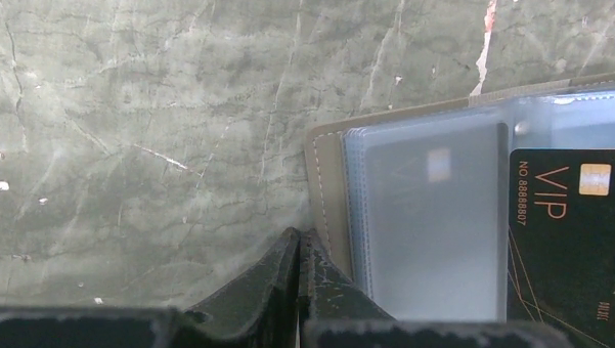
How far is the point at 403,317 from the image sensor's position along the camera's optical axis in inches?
6.40

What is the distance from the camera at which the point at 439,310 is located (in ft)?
0.539

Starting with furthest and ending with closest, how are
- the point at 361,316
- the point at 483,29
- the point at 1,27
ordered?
the point at 483,29 > the point at 1,27 > the point at 361,316

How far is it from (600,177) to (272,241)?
0.110m

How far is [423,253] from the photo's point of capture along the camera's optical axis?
0.159 meters

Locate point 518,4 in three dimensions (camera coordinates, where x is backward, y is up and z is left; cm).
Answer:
(-15.3, 5.9, -7.4)

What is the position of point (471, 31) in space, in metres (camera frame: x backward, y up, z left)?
(-0.151, 0.049, -0.057)

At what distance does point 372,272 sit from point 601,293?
0.080 metres

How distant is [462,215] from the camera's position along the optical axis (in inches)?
6.21

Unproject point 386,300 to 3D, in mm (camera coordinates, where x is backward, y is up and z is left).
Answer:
(-160, -46, -29)

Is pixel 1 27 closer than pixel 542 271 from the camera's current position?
Yes

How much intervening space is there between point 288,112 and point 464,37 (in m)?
0.066

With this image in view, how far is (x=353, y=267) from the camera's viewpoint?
15.7cm

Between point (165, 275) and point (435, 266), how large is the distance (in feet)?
0.311

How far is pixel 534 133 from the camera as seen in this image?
0.155m

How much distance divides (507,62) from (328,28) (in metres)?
0.067

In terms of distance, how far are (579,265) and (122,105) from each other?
0.523 ft

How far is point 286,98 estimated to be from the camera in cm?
14.2

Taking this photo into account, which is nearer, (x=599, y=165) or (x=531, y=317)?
(x=599, y=165)

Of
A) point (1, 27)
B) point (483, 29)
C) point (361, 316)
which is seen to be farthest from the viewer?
point (483, 29)

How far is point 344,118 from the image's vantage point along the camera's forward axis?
0.484ft

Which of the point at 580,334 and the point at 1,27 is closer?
the point at 1,27

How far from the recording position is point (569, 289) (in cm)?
15.3
